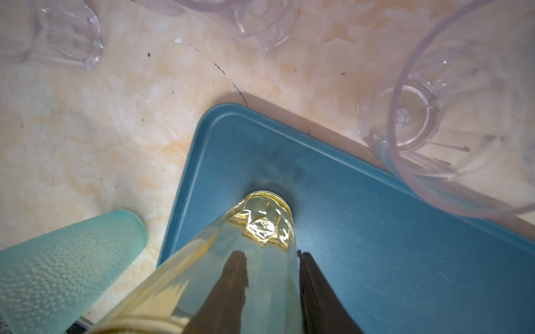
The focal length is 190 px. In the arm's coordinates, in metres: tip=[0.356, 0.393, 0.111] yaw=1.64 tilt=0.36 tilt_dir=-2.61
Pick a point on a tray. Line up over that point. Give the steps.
Tray: at (424, 270)
Spot straight below the gripper: (284, 208)
Offset right in the image ≈ 0.131 m
Offset up in the image ≈ -0.052 m
Image right, in the arm's axes = (cos(yaw), sin(yaw)) = (cos(1.64), sin(1.64)) = (-0.069, 0.998)
Image up, in the arm's axes = (-sin(yaw), cos(yaw)) = (-0.998, -0.069)
Move = offset right × image right + offset up × image up = 0.131 × (-0.069, 0.998) + (-0.052) × (-0.998, -0.069) = (0.043, 0.134) m
Target = tip + move = (0.356, 0.393) + (0.043, 0.134) = (0.399, 0.527) m
Distance to move = √(0.043² + 0.134²) = 0.141 m
Lined up before the move (within 0.02 m)? 0.141 ≥ 0.02, so no
